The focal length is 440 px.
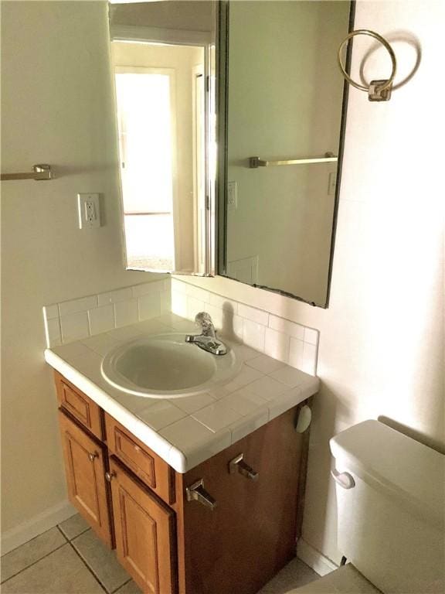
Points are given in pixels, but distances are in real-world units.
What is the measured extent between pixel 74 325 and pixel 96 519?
686mm

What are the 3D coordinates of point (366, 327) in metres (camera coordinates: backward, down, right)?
(-1.21, 0.08, 0.39)

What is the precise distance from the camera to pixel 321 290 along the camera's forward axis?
1.31m

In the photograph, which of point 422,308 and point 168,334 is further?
point 168,334

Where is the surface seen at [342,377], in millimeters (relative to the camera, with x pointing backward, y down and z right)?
(-1319, 241, 358)

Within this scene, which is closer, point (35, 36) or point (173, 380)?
point (35, 36)

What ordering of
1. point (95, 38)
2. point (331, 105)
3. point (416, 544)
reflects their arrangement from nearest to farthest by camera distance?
point (416, 544), point (331, 105), point (95, 38)

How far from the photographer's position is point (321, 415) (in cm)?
142

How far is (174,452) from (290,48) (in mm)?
1237

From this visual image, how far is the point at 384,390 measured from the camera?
1208 mm

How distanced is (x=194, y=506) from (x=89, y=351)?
67 cm

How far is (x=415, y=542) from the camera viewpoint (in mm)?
1015

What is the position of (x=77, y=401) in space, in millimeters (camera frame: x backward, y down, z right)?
(-1475, 346, -483)

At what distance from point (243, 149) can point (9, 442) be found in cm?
132

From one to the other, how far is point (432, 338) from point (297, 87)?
34.1 inches

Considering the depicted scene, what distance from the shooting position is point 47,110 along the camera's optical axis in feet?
4.54

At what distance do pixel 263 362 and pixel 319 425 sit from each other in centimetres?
27

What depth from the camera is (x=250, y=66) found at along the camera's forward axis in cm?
148

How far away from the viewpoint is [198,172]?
157cm

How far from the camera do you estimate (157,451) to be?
1116 millimetres

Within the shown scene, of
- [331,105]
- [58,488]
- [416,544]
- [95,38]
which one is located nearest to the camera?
[416,544]

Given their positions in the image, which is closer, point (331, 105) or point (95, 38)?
point (331, 105)

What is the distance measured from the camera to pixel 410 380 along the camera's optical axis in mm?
1142
